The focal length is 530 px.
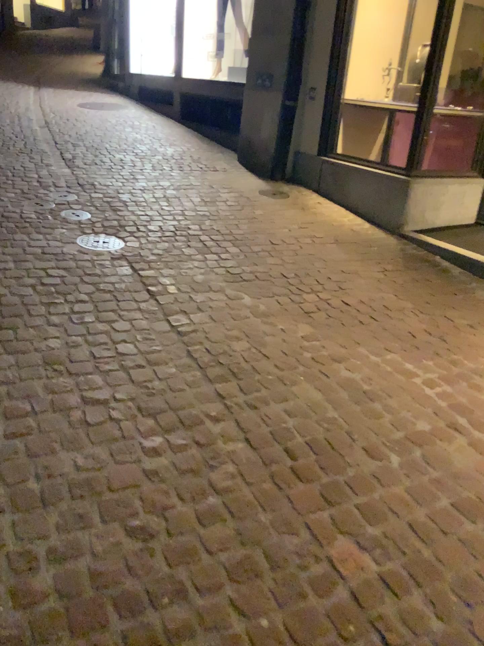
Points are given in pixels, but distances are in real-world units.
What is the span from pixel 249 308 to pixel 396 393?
94 centimetres

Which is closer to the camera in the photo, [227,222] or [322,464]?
[322,464]

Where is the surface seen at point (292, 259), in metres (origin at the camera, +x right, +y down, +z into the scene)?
(0.35, -0.38, 3.64)

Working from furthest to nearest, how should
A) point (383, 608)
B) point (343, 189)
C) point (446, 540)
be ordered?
point (343, 189), point (446, 540), point (383, 608)

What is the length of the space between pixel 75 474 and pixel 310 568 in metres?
0.78

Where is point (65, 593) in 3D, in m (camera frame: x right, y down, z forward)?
(-0.45, 0.71, 1.36)

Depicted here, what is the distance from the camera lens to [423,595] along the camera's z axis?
1.49 meters

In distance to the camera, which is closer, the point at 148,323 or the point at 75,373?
the point at 75,373

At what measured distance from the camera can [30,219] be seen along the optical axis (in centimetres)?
358

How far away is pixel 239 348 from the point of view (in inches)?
99.3

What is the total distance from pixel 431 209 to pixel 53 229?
2.95 meters

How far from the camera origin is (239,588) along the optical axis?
1.45 m

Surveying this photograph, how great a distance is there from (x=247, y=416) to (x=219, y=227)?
7.20 feet

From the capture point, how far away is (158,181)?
15.6ft

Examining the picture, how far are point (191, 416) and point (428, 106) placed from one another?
328 centimetres

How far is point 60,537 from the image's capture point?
1.50m

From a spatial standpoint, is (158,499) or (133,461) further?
(133,461)

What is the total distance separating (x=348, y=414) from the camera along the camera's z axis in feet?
7.16

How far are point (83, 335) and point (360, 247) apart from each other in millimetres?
2357

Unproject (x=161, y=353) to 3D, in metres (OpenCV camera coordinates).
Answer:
(-0.36, 0.17, 2.39)

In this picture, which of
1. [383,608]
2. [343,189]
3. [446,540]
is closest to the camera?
[383,608]

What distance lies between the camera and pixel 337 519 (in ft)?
5.55

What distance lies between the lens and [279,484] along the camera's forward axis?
180cm
